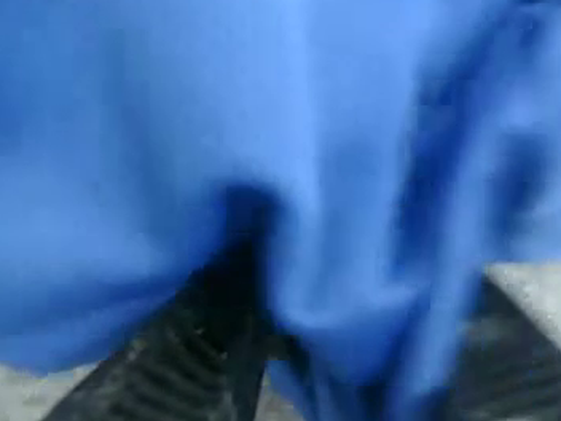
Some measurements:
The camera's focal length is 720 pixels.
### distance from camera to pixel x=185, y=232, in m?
It's 0.115m away.

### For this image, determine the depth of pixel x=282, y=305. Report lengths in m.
That's 0.112m.

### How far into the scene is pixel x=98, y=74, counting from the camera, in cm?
Estimated at 10.8cm.

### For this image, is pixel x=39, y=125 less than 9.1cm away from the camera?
no

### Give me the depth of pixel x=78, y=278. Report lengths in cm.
It's roughly 11.8cm from the lens.

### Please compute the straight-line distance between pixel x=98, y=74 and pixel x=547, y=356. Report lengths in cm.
Roughly 7.5cm in a straight line.

